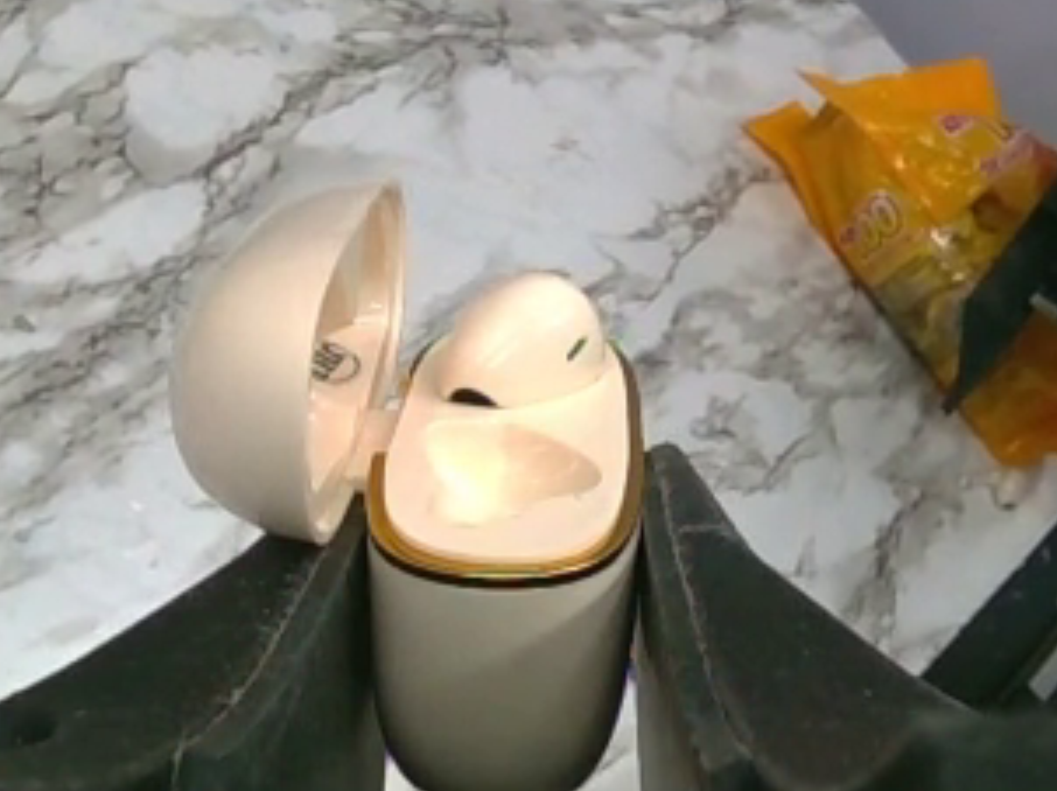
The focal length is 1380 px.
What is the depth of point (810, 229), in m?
0.636
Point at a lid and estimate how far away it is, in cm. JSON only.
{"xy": [281, 362], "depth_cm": 10.5}
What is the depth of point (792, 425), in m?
0.563
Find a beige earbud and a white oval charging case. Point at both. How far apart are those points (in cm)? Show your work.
Beige earbud: at (523, 344), depth ≈ 12.8 cm
White oval charging case: at (502, 509), depth ≈ 11.1 cm
Offset across the image ≈ 1.3 cm
Depth offset = 12.8 − 11.1 = 1.7 cm
Total distance = √(offset across the image² + depth offset²) = √(1.3² + 1.7²) = 2.1 cm
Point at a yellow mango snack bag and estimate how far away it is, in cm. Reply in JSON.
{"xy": [911, 176], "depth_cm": 59.3}
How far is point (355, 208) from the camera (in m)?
0.119
